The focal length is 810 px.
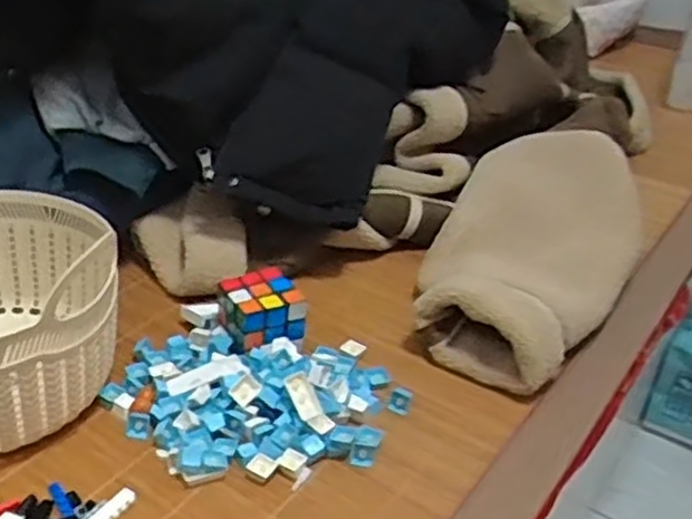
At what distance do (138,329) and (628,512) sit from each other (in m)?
0.860

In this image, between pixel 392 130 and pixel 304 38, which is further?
pixel 392 130

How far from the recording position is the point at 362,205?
840 mm

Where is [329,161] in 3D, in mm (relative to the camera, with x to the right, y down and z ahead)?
(-17, -100, 824)

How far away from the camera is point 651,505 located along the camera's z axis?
4.196 feet

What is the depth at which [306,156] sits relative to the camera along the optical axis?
2.669 feet

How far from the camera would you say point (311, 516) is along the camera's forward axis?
1.896 feet

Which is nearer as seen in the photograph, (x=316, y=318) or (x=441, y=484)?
(x=441, y=484)

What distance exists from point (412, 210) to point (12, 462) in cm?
49.7

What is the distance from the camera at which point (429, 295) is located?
28.77 inches

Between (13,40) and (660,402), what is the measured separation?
1.125 m

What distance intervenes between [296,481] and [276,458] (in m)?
0.023

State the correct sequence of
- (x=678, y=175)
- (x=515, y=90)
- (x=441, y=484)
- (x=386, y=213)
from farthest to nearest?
1. (x=678, y=175)
2. (x=515, y=90)
3. (x=386, y=213)
4. (x=441, y=484)

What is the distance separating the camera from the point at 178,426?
62.8 cm

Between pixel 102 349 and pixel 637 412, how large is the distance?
1046mm

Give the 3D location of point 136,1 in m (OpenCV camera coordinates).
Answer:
(-0.180, -0.223, 0.683)

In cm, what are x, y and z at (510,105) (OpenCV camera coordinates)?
(20.5, -19.4, 104.0)

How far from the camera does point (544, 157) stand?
972 millimetres

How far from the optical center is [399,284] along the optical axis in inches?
33.72

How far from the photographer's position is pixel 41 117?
2.527 ft

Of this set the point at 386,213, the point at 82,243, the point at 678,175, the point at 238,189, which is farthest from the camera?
the point at 678,175

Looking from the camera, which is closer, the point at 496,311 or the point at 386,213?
the point at 496,311

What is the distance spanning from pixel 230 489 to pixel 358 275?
0.327 meters
